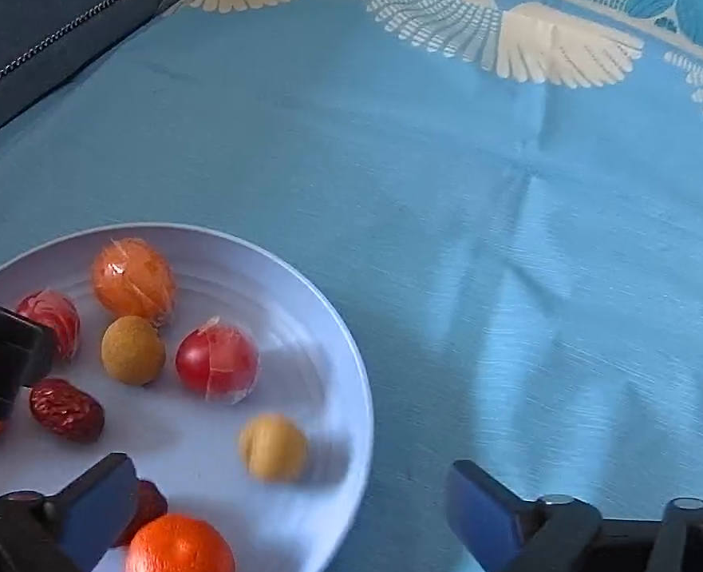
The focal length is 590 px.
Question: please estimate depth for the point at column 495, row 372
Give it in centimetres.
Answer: about 25.9 centimetres

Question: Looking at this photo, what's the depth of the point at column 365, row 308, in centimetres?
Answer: about 28.1 centimetres

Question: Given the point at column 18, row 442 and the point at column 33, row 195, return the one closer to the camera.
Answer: the point at column 18, row 442

